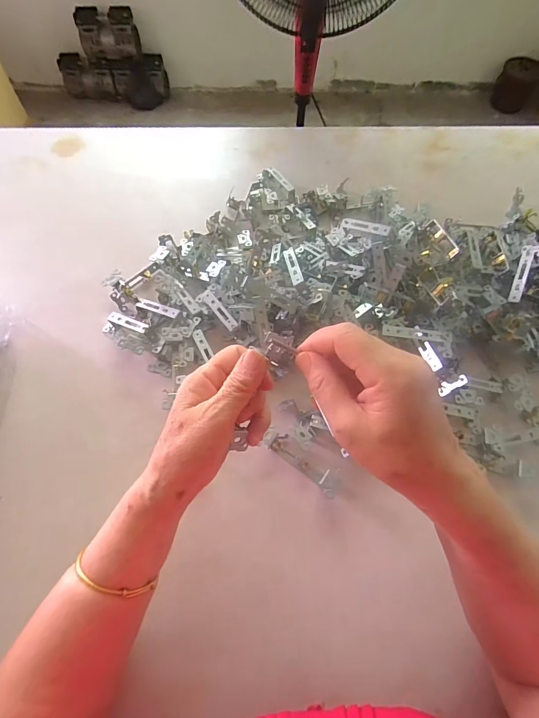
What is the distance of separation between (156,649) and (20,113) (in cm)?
255.5

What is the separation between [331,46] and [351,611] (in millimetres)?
2568

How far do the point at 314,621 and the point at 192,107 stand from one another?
262.6 centimetres

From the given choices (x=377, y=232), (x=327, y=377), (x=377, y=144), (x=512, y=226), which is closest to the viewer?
(x=327, y=377)

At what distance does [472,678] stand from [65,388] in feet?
1.733

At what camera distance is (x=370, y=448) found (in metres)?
0.229

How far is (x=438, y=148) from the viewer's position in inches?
26.28

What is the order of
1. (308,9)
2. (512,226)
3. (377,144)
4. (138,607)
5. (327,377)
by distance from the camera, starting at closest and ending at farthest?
1. (327,377)
2. (138,607)
3. (512,226)
4. (377,144)
5. (308,9)

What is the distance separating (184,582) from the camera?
365 mm

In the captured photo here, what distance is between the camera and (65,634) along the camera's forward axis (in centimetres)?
25.8

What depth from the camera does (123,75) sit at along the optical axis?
81.16 inches

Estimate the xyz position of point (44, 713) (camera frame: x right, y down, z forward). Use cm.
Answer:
(-15.8, 24.9, 25.0)

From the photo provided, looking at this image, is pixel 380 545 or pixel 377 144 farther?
pixel 377 144

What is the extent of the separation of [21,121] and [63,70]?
463 millimetres

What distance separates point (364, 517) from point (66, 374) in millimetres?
406

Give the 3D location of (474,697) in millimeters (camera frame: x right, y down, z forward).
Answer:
(182, 300, 316)

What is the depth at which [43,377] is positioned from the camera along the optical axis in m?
0.463

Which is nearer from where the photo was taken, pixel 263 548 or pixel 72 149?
pixel 263 548

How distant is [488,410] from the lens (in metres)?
0.461

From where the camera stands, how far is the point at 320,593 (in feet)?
1.184

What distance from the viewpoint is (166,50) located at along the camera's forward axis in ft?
7.222

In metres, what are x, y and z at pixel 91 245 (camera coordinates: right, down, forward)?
(-0.285, -0.182, 0.571)

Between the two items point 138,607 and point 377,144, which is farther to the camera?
point 377,144
